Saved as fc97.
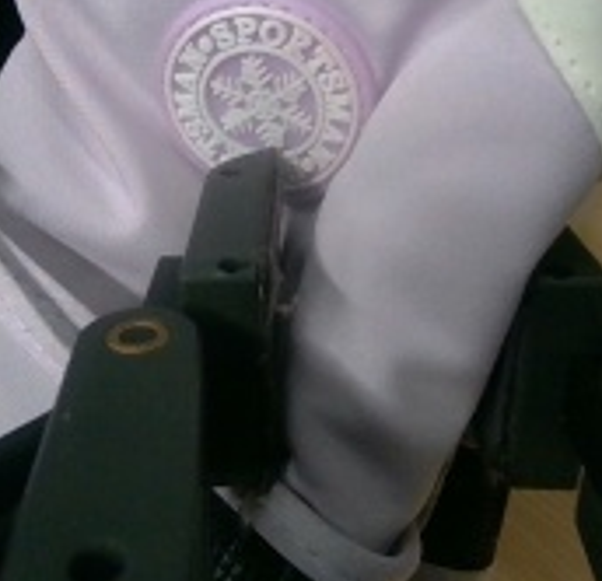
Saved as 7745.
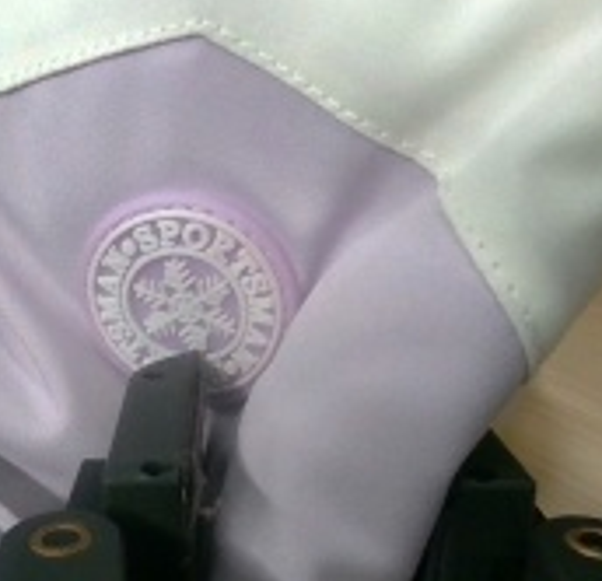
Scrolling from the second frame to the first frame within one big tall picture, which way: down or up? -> down
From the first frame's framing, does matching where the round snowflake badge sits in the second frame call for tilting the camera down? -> no
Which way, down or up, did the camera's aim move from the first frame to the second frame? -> up
